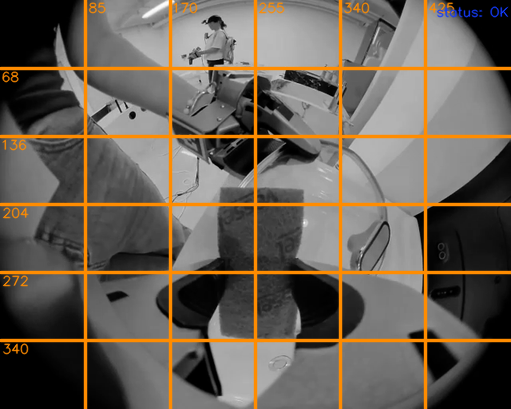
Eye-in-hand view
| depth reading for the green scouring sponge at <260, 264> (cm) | 9.7 |
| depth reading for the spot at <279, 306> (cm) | 9.4 |
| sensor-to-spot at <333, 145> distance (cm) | 17.2 |
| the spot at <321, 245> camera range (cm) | 19.4 |
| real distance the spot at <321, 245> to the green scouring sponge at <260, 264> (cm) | 15.2 |
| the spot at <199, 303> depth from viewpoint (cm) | 6.6 |
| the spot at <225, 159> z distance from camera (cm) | 15.1 |
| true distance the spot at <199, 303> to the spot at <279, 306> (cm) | 7.5 |
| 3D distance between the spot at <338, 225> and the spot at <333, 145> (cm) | 15.1 |
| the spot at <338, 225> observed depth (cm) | 21.1 |
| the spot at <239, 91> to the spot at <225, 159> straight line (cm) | 8.1 |
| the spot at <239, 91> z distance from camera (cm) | 10.0 |
